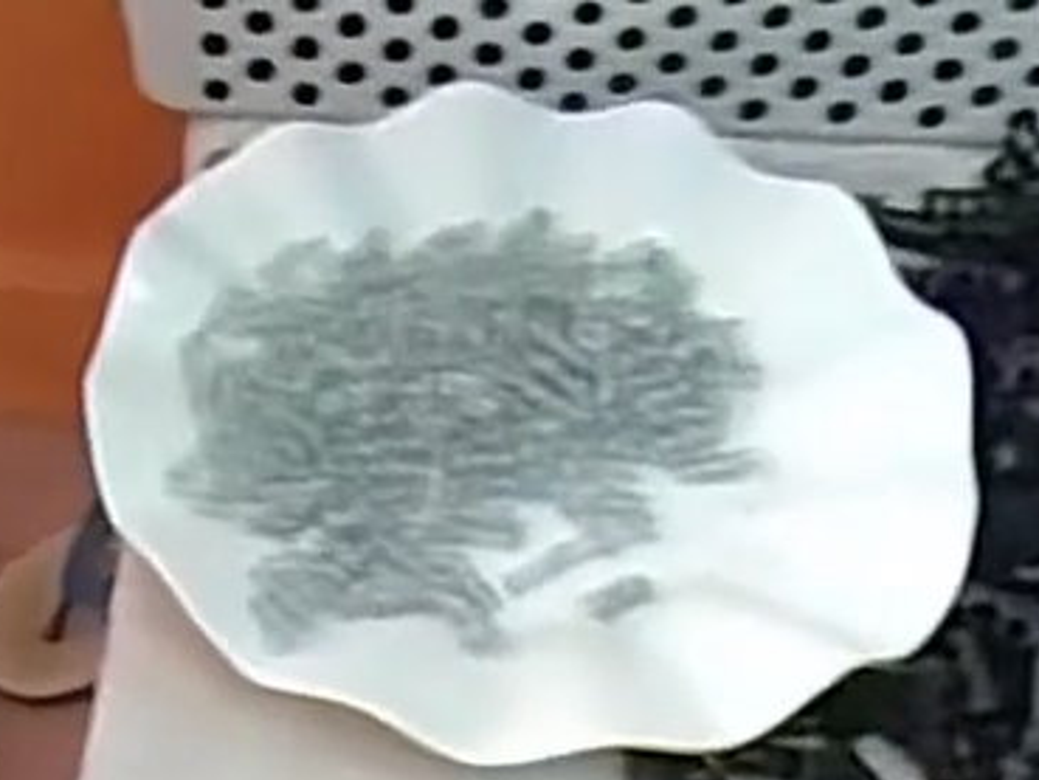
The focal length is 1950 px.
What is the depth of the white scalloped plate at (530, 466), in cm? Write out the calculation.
Edge pixels: (86, 426), (974, 426)
True size: about 19.4 cm
Size in pixels = 974 - 86 = 888 px
Distance = focal length * true size / size in pixels = 1950 * 19.4 / 888 = 42.6 cm
